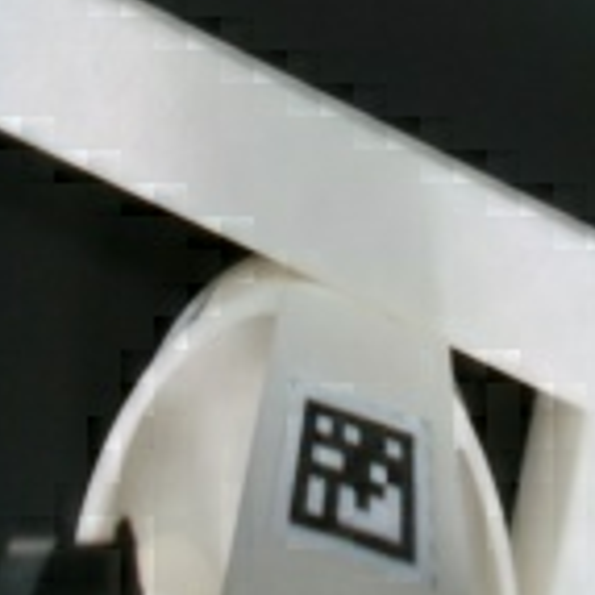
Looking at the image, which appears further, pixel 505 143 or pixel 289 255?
pixel 505 143

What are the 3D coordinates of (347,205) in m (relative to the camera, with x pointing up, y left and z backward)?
(0.011, -0.010, -0.135)

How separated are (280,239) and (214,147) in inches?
0.67

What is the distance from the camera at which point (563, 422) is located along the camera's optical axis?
14.8 centimetres

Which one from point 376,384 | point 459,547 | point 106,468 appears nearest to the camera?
point 459,547

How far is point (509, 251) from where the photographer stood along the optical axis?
0.133 metres

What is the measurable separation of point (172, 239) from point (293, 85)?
4.7cm

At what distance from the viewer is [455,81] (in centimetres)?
15.8

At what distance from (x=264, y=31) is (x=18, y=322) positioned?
7.4 centimetres

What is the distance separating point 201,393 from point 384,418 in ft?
0.198

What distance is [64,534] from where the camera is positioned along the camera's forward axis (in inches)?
7.07

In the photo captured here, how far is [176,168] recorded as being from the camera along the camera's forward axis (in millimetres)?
136

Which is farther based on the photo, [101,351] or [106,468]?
[101,351]

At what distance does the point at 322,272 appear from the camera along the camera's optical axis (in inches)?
5.39

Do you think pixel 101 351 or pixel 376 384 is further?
pixel 101 351

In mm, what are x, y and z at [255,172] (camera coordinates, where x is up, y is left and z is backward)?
(14, 8, -135)

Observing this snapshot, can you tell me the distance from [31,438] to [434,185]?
11.0 cm

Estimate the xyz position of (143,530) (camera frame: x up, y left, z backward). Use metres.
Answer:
(-0.031, 0.036, -0.162)

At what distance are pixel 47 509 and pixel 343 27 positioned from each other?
0.338 ft

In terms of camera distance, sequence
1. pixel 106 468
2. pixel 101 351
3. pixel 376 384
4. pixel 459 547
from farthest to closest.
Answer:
pixel 101 351, pixel 106 468, pixel 376 384, pixel 459 547

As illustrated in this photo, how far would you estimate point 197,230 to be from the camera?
16.7cm

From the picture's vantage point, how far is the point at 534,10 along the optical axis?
6.09 inches

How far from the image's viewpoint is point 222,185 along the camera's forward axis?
5.36 inches
